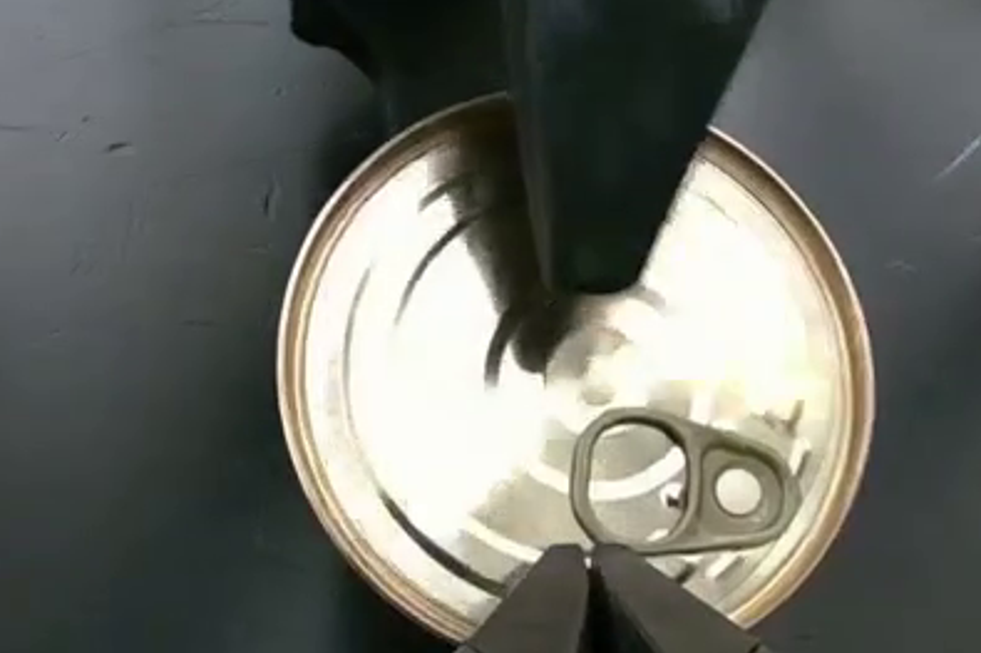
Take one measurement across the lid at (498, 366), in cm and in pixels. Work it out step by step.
Physical size: about 9.1 cm
Edge pixels: (278, 376), (869, 350)
Apparent size = sqrt((869 - 278)^2 + (376 - 350)^2) = 592 px
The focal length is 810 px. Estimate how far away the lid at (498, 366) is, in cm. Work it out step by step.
Depth = focal length * physical size / apparent size = 810 * 9.1 / 592 = 12.5 cm
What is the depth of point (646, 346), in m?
0.126
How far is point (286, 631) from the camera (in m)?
0.140
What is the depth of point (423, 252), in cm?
12.7
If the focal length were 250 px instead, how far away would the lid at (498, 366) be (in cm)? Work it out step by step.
Depth = focal length * physical size / apparent size = 250 * 9.1 / 592 = 3.8 cm
